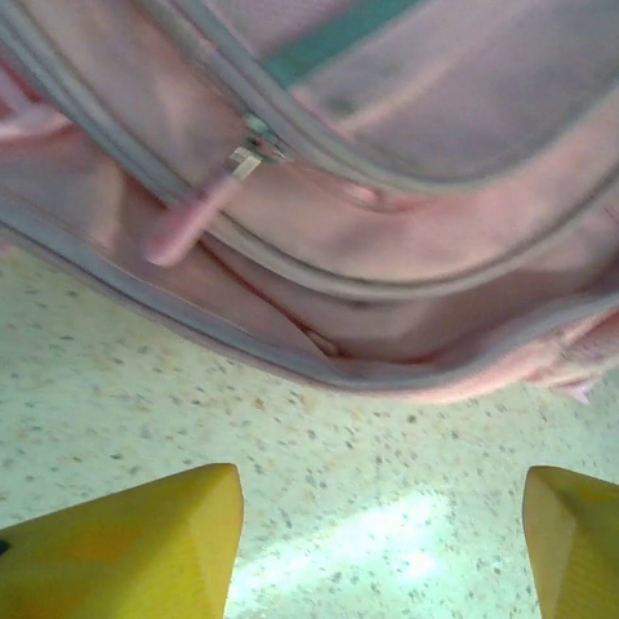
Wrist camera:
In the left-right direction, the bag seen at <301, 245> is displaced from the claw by 23 mm left.
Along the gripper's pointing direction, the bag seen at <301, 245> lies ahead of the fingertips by 67 mm.
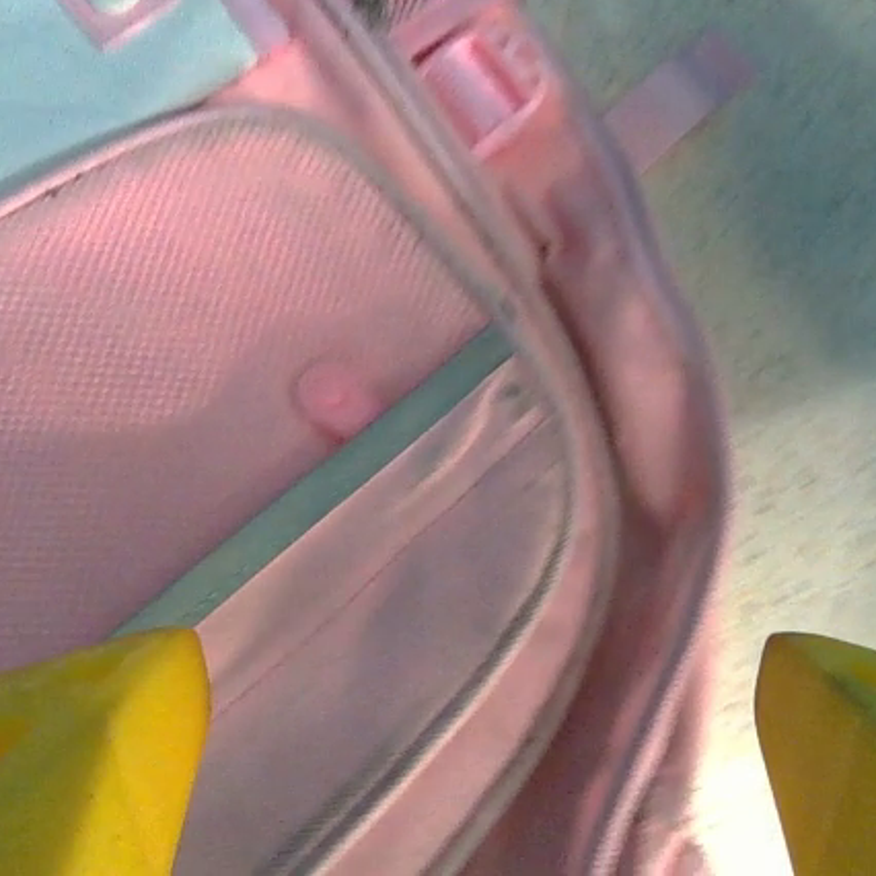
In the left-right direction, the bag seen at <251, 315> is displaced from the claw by 53 mm left.
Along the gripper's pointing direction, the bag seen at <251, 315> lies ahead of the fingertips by 103 mm.
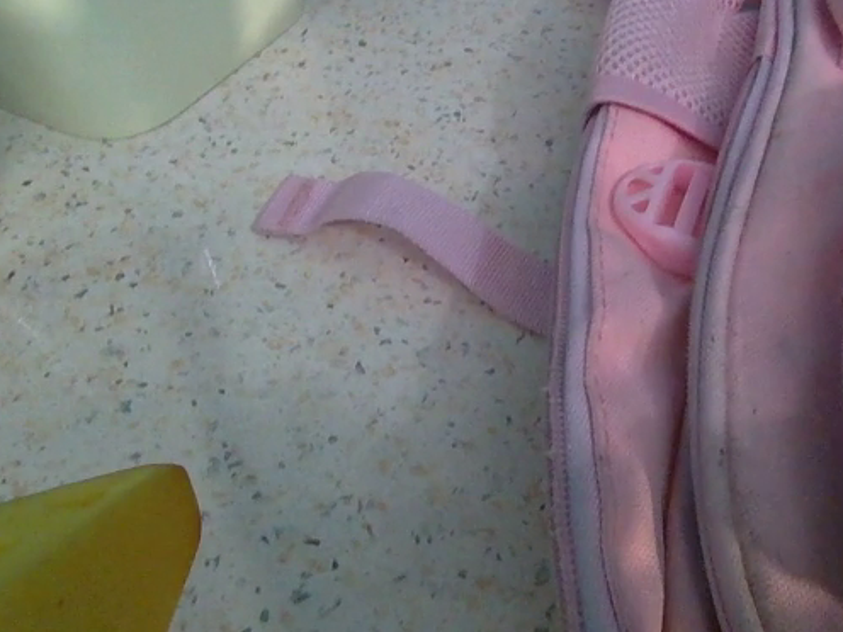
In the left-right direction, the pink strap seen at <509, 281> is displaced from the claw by 5 mm left.
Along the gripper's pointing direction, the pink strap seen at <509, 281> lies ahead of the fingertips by 106 mm.
